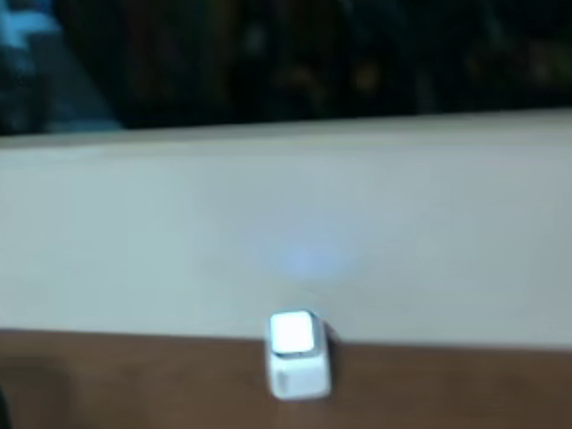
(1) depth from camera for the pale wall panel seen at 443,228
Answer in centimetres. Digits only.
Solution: 90.6
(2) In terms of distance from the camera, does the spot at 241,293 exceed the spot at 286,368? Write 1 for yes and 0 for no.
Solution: 1
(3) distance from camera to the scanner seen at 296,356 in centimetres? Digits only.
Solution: 90.0
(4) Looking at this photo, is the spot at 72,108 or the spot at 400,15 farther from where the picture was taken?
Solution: spot at 72,108
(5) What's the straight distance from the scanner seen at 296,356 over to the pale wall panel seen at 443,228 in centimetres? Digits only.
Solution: 30.2
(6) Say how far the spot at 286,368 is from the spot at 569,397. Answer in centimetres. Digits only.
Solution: 41.9
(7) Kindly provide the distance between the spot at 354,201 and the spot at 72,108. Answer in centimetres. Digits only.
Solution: 50.0
